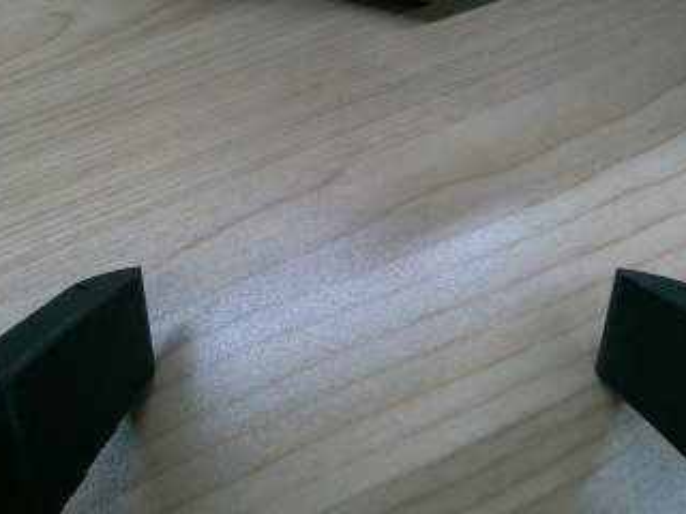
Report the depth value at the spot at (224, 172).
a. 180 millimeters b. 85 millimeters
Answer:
a
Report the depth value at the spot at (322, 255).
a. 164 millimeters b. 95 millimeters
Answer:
a
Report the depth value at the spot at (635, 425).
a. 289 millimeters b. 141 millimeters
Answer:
b
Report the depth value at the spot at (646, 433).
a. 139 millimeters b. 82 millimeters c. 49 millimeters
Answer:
a
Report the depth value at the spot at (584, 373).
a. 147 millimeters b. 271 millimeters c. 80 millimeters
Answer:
a
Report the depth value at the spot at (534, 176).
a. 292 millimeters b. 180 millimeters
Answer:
b
